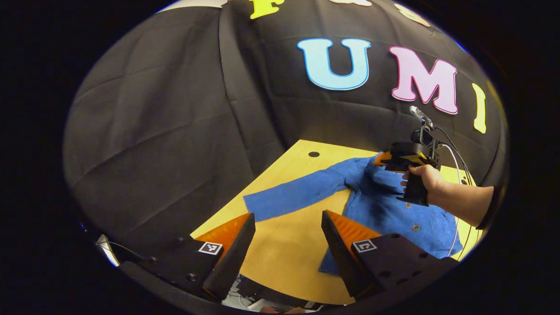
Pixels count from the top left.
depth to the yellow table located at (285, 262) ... 274 millimeters
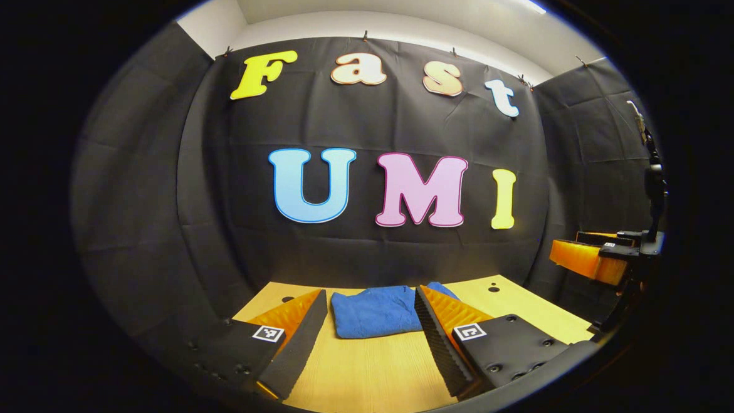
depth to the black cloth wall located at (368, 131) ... 737 millimeters
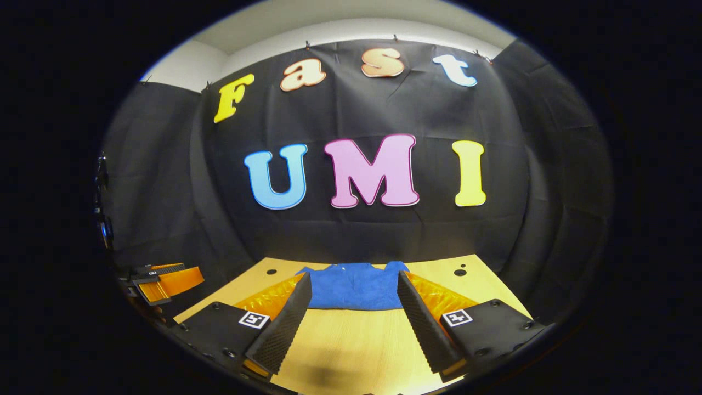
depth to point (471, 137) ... 582 millimeters
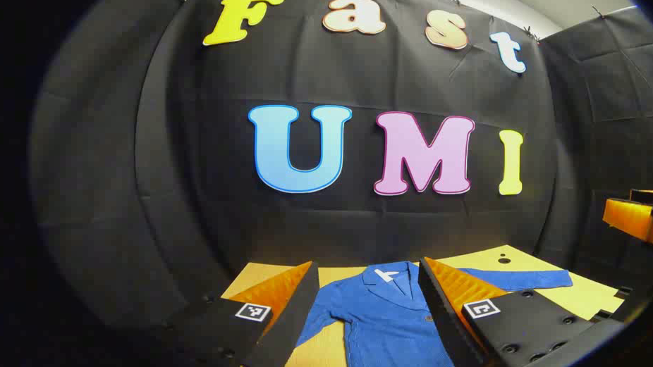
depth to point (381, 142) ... 719 millimeters
